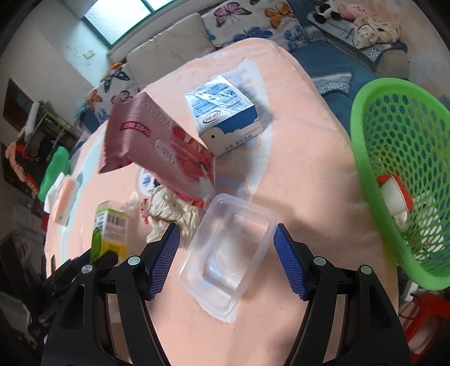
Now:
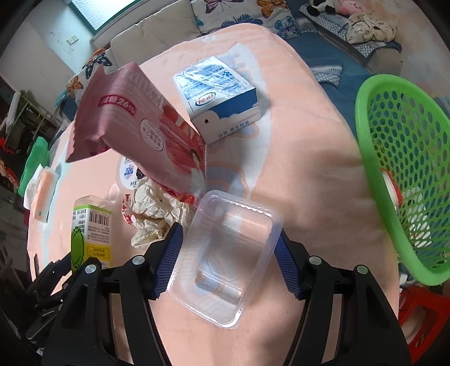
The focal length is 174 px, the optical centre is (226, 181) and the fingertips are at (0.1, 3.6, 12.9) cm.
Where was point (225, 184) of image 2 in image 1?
[232, 191]
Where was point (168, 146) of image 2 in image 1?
[178, 159]
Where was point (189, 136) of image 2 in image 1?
[197, 150]
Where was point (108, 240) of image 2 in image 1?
[124, 239]
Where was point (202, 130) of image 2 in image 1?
[210, 144]
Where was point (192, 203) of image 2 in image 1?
[202, 207]
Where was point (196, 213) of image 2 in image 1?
[205, 216]
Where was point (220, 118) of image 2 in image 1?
[225, 133]
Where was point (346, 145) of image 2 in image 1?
[340, 152]
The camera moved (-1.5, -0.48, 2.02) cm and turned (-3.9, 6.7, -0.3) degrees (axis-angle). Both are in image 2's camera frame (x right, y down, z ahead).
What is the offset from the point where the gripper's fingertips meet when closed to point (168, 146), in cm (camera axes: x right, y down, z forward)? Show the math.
In image 1: (178, 159)
Lens distortion: small
Without the rotation = (178, 159) rotated by (3.9, -6.7, 0.3) degrees = (155, 145)
Disparity in x = 155 - 168 = -13 px
Pixels from centre = 155 - 226 = -71 px
Depth = (focal length · move right - pixels from centre · move ahead) / disparity = (174 · (-1.5) - (-71) · 2.02) / (-13) = (-261 - (-143.42)) / (-13) = -117.58 / (-13) = 9.0 cm
Right of the camera ≈ -3.2 cm
Down from the camera ≈ -1.9 cm
From the fingertips = (right, down, depth) - fingertips = (-3.2, -1.9, 9.0) - (0.1, 3.6, 12.9) = (-3.3, -5.5, -3.9) cm
If I closed now, would that point be between the fingertips? no
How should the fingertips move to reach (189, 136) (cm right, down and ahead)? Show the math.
In image 1: (197, 150)
Lens distortion: too large to triangulate
Depth ≈ 12.7 cm
Right of the camera ≈ -2.8 cm
Down from the camera ≈ -3.5 cm
From the fingertips = (right, down, depth) - fingertips = (-2.8, -3.5, 12.7) - (0.1, 3.6, 12.9) = (-2.9, -7.1, -0.2) cm
If I closed now, would that point be between the fingertips? no
